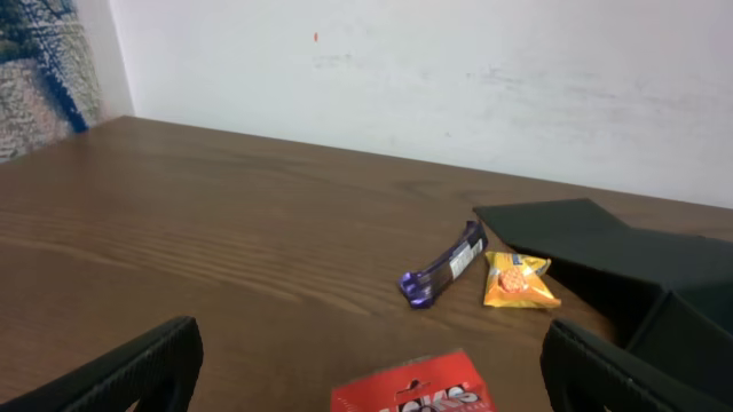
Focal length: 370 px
Give the straight-line distance between the purple bar near x=444, y=266 and the tool tip.
a. 12.5 cm
b. 53.6 cm
c. 25.9 cm
c
